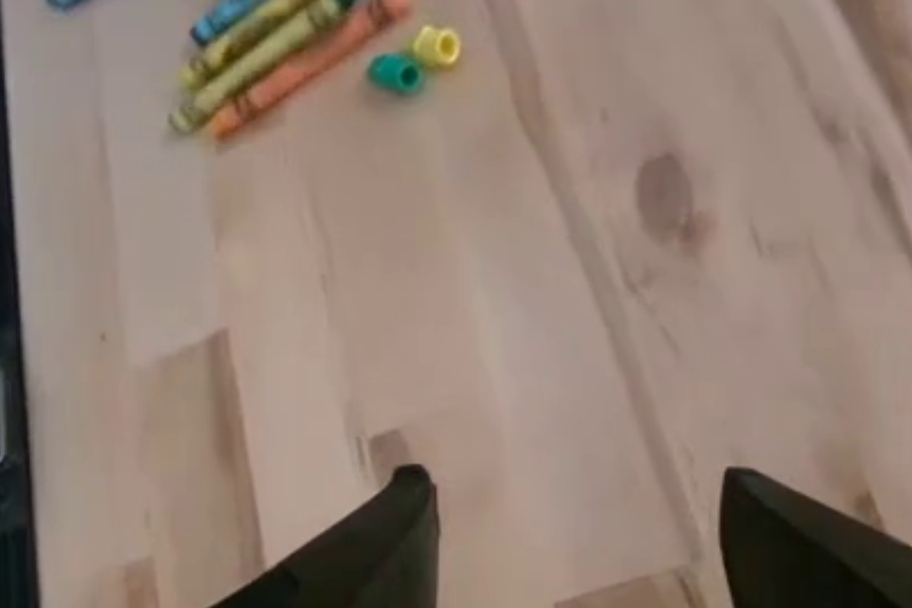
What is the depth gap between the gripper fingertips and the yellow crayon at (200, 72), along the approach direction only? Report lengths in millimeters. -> 218
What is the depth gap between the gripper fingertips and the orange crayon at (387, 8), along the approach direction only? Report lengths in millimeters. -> 200
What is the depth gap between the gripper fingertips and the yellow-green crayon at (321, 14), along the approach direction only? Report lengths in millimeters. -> 209
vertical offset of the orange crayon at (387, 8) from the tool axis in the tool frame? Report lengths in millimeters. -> up 86
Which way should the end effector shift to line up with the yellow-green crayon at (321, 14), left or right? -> left
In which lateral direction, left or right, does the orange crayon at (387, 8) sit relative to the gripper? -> left
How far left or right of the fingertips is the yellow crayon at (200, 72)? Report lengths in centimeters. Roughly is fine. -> left 14
